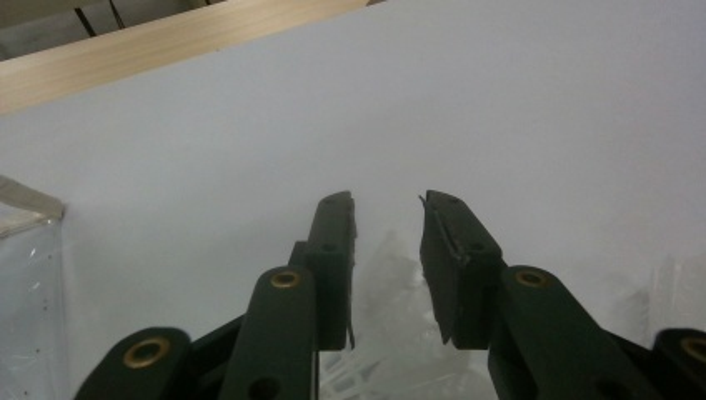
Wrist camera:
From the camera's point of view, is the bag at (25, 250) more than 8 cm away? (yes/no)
yes
